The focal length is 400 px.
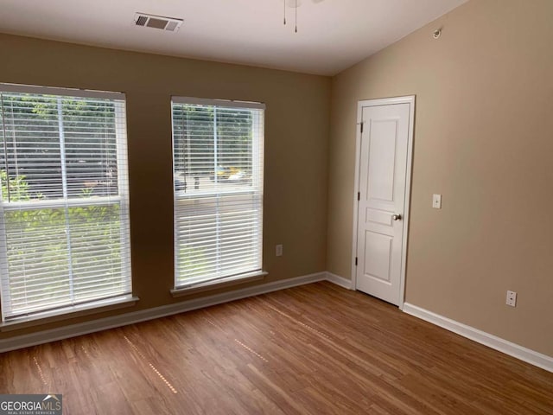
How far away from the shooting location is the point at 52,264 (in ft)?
10.5

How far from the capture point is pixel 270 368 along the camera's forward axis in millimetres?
2895

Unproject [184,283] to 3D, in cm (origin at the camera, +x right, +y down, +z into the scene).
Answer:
(-88, 72, 386)

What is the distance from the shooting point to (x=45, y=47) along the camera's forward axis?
2984mm

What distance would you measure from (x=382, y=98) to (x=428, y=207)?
116 centimetres

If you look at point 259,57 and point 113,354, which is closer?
point 113,354

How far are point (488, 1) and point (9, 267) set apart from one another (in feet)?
13.6

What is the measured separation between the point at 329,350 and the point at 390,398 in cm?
68

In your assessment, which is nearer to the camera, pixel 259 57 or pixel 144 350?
pixel 144 350

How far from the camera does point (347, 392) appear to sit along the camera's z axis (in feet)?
8.63

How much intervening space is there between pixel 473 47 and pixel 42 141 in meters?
3.42

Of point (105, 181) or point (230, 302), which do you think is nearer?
point (105, 181)

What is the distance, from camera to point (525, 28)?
2.91 meters

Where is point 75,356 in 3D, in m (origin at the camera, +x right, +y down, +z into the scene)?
(-1.50, 1.11, 3.02)

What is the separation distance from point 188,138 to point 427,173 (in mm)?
2175

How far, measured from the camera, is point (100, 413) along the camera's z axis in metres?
2.38

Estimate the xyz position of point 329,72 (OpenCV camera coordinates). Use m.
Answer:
(0.58, -1.47, 4.41)

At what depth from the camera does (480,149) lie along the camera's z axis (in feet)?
10.6

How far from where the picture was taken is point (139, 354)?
3.07m

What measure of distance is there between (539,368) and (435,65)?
8.27ft

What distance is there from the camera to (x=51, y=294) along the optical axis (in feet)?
10.6
